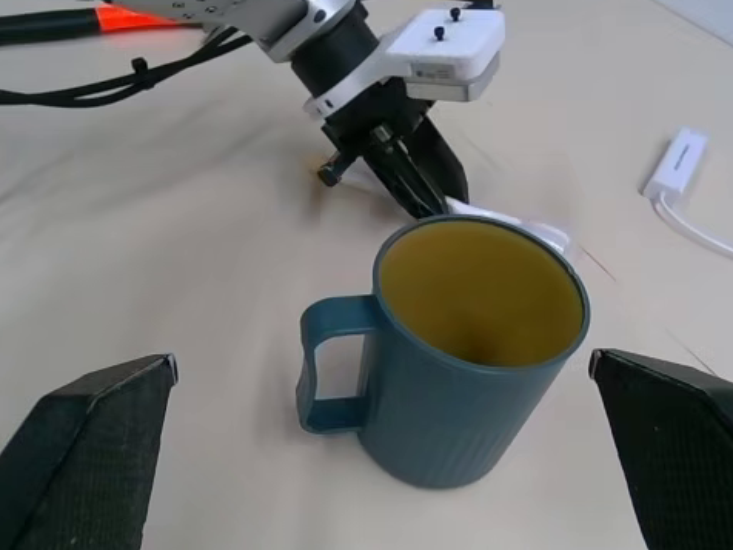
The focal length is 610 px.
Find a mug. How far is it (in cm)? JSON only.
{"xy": [433, 402], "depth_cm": 22.4}
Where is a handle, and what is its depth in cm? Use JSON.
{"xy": [344, 315], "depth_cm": 22.3}
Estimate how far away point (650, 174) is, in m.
0.463
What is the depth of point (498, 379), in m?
0.208
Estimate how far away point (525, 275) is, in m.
0.250
